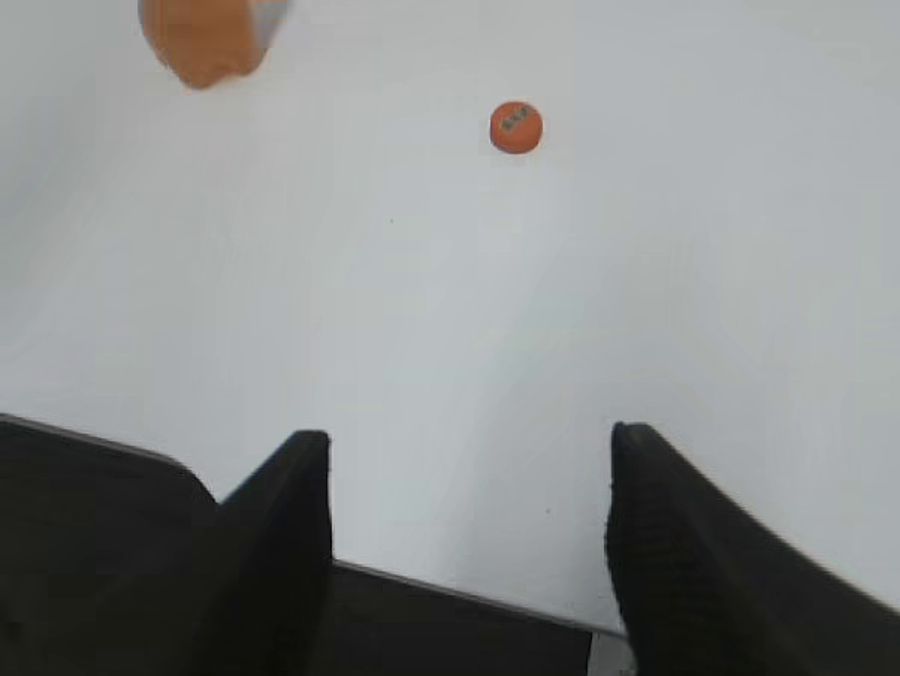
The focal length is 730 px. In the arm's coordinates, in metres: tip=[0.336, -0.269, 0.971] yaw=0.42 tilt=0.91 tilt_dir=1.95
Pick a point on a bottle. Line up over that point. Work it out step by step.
Bottle: pixel (211, 41)
Where the gripper would land: (440, 623)
Offset right in the image ≈ -0.126 m
Offset up in the image ≈ 0.291 m
Image right, in the arm's axes = (cos(yaw), sin(yaw)) = (cos(0.42), sin(0.42)) = (0.913, 0.408)
Image up, in the arm's axes = (-sin(yaw), cos(yaw)) = (-0.408, 0.913)
Move = offset right × image right + offset up × image up = -0.126 × (0.913, 0.408) + 0.291 × (-0.408, 0.913) = (-0.234, 0.214) m
Target = tip + move = (0.336, -0.269) + (-0.234, 0.214) = (0.102, -0.055) m
Length of the move = √((-0.234)² + 0.214²) = 0.317 m
Lined up already (within 0.02 m)? 0.317 ≥ 0.02, so no
